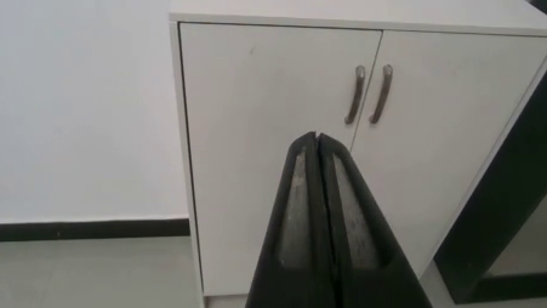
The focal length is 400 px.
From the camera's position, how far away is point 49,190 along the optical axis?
3.221 feet

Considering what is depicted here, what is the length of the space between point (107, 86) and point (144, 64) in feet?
0.307

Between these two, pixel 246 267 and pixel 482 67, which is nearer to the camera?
pixel 482 67

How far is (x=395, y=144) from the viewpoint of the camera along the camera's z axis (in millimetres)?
614

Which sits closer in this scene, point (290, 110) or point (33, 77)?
point (290, 110)

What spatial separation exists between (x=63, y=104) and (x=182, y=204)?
0.372 metres

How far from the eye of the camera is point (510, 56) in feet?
1.745

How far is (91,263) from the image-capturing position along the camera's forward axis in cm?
104.4

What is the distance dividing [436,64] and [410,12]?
77 mm

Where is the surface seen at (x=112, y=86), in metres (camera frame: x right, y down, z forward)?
(-0.322, -0.134, 0.810)

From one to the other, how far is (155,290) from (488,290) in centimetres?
86.2

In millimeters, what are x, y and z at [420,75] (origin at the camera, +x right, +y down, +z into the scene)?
(197, -105, 534)

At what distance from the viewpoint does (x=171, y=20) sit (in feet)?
1.429

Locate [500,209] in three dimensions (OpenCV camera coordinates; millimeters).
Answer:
(501, 122, 863)

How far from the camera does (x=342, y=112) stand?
21.96 inches

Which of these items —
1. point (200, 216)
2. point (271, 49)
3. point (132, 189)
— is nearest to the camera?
point (271, 49)

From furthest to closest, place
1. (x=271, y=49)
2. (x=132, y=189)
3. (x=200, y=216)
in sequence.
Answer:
(x=132, y=189) > (x=200, y=216) > (x=271, y=49)

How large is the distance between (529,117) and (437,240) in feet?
1.003

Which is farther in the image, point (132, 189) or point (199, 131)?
point (132, 189)

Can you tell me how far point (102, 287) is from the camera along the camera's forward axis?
100.6 centimetres

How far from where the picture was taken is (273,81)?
50.8 centimetres

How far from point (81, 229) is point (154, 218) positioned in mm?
191

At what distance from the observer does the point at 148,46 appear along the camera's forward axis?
76.2cm
